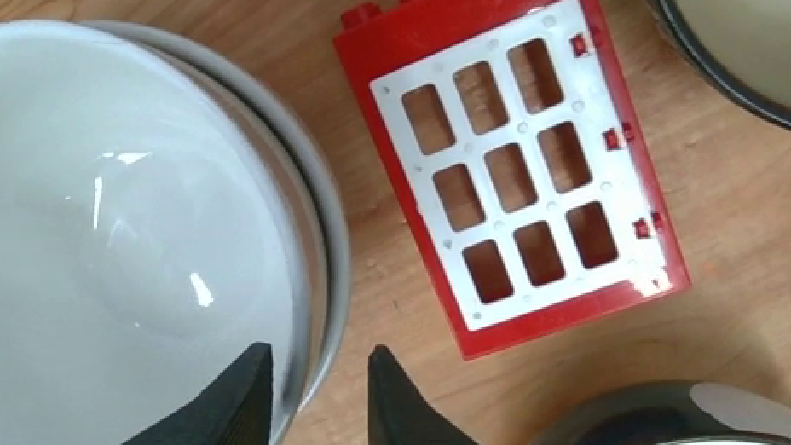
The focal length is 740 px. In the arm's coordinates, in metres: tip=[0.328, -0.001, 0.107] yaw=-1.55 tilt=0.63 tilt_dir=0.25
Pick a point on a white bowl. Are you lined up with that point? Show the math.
White bowl: pixel (80, 266)
Spot straight below the gripper: (341, 318)
Error right in the picture ≈ -0.078 m
Error up in the picture ≈ 0.004 m
Picture right, in the arm's axes = (cos(yaw), sin(yaw)) = (cos(-1.55), sin(-1.55)) = (0.021, -1.000)
Picture up, in the arm's axes = (-sin(yaw), cos(yaw)) = (1.000, 0.021)
Move = error right × picture right + error up × picture up = -0.078 × (0.021, -1.000) + 0.004 × (1.000, 0.021) = (0.002, 0.078) m
Target = tip + move = (0.328, -0.001) + (0.002, 0.078) = (0.330, 0.077) m
Distance to move = √(0.002² + 0.078²) = 0.078 m
Lined up (within 0.02 m)? 0.078 ≥ 0.02, so no
